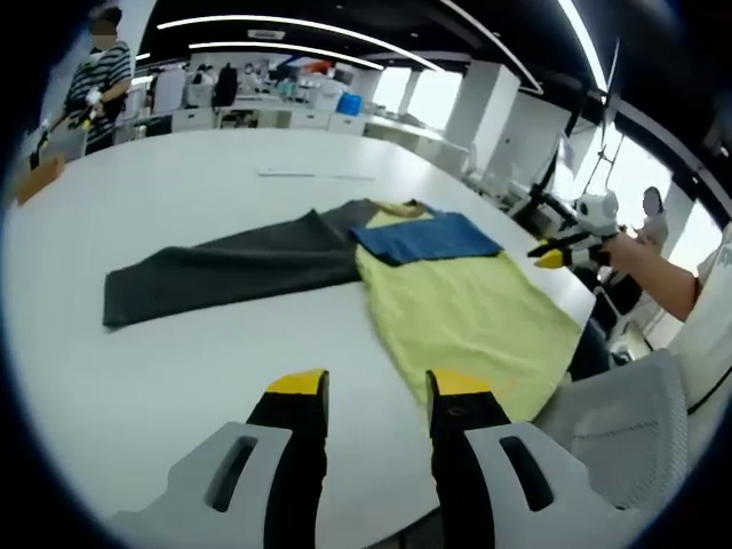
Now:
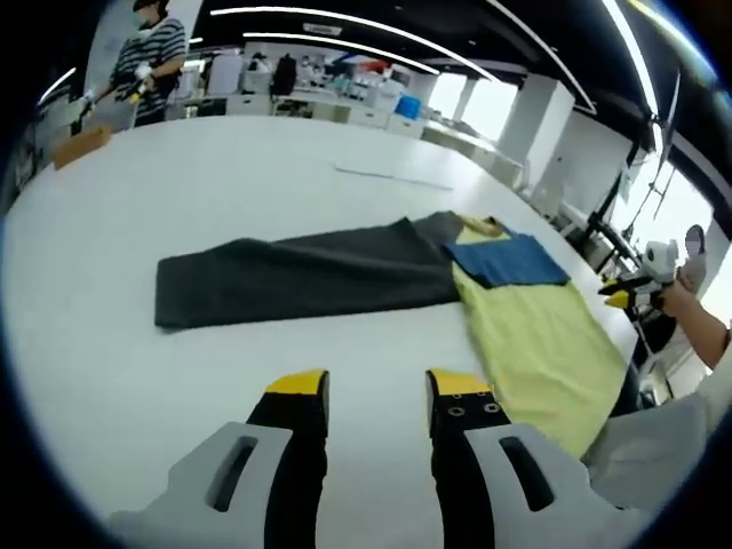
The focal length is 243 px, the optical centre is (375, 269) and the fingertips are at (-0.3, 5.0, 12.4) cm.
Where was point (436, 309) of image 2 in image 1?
[334, 289]
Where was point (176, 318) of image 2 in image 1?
[120, 317]
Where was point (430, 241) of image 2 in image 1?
[334, 228]
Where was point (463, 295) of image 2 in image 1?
[362, 274]
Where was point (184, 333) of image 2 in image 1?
[127, 329]
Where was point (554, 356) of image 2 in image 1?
[476, 327]
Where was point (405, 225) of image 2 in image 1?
[313, 217]
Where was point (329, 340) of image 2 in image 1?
[237, 326]
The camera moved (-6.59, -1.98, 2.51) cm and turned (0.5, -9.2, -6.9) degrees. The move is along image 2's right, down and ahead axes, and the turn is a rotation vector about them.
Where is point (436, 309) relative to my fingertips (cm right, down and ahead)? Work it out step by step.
Same point in image 1: (334, 289)
Lens distortion: small
Corrected for the turn = (334, 289) rotated by (-0.5, 9.2, 6.9) degrees = (371, 288)
Shift in x = 371 − 436 = -65 px
Pixels from centre = 371 − 375 = -4 px
Depth = (focal length × move right − pixels from centre × move ahead) ÷ shift = (243 × (-6.59) − (-4) × 2.51) ÷ (-65) = (-1601.37 − (-10.04)) ÷ (-65) = -1591.33 ÷ (-65) = 24.5 cm
Right of the camera ≈ 6.3 cm
Down from the camera ≈ 4.2 cm
From the fingertips = (right, down, depth) − fingertips = (6.3, 4.2, 24.5) − (-0.3, 5.0, 12.4) = (6.6, -0.8, 12.1) cm
Would closing now pinch that exact spot? no
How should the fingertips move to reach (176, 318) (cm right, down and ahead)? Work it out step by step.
Same point in image 1: (120, 317)
Lens distortion: too large to triangulate
Estimated depth ≈ 14.5 cm
Right of the camera ≈ -16.3 cm
Down from the camera ≈ 4.0 cm
From the fingertips = (right, down, depth) − fingertips = (-16.3, 4.0, 14.5) − (-0.3, 5.0, 12.4) = (-16.0, -1.0, 2.1) cm
Would closing now pinch that exact spot? no
